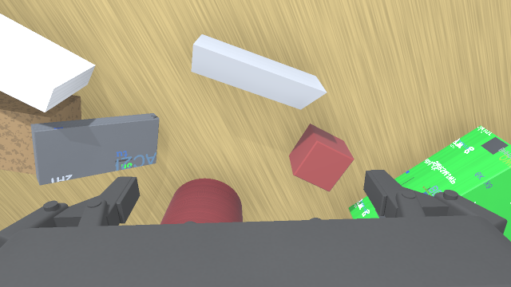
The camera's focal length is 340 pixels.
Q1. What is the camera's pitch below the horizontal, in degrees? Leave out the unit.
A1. 64

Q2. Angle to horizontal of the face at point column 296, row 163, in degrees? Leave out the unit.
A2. 89

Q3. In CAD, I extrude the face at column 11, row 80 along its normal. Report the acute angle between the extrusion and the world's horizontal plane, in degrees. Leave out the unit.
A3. 90

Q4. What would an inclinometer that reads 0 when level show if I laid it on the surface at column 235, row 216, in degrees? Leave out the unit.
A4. 87

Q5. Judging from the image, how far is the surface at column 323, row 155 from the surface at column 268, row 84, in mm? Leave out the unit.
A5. 75

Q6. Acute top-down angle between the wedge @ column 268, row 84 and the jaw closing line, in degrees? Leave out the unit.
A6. 21

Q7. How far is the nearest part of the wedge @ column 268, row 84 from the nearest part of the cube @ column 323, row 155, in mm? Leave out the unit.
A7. 16

